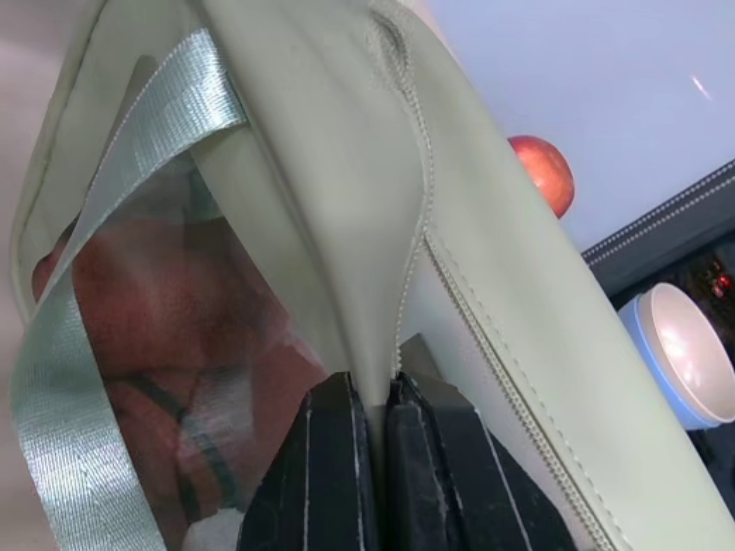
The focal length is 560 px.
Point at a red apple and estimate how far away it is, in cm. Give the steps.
Pixel: (541, 154)
Endpoints: (527, 135), (570, 203)
Span in pixels = sqrt((570 - 527)^2 + (203 - 135)^2) = 80 px
Actual span: about 6.7 cm
Depth = focal length * actual span / span in pixels = 560 * 6.7 / 80 = 46.9 cm
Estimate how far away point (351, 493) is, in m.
0.07
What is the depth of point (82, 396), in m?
0.15
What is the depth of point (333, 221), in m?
0.09
